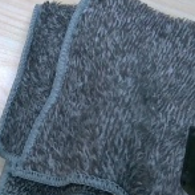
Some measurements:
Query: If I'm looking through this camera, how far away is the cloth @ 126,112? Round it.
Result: 16 cm
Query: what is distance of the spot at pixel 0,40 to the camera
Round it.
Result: 22 cm
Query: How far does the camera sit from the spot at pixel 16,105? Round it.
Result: 18 cm
